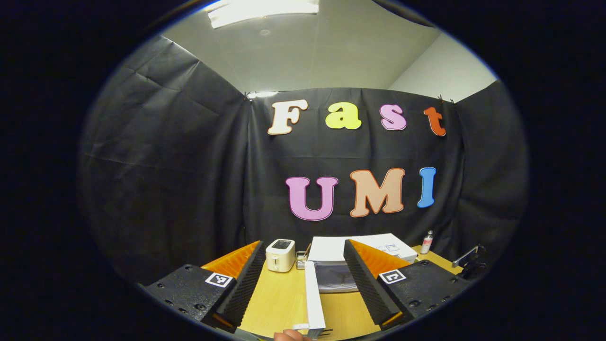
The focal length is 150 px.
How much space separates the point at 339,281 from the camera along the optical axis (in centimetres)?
44.3

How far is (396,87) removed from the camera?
165.1 cm

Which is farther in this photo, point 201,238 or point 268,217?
point 268,217

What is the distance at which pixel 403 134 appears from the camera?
785mm

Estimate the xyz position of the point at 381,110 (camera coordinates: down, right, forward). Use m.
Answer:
(-0.482, 0.531, 0.838)

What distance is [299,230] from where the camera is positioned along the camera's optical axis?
0.857 m

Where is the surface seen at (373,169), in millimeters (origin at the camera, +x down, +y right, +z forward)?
(-26, 414, 811)

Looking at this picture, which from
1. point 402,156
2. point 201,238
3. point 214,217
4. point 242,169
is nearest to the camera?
point 201,238

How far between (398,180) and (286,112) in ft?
2.949

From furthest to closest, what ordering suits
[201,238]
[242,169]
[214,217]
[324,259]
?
[242,169]
[214,217]
[201,238]
[324,259]

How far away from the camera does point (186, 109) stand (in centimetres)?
50.9

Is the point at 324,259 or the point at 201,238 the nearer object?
the point at 324,259

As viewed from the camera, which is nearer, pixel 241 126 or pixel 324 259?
pixel 324 259

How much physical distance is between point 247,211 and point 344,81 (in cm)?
230.7

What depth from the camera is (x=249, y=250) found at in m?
0.120

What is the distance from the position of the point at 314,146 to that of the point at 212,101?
709 millimetres

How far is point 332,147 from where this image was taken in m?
0.891

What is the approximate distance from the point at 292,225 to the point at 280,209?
0.451 ft

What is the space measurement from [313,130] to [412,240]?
41.18 inches

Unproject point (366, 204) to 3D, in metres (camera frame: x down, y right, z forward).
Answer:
(0.205, 0.366, 0.792)

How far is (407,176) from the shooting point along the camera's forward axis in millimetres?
752

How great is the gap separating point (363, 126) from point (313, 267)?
89.6cm

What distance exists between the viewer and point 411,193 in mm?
731
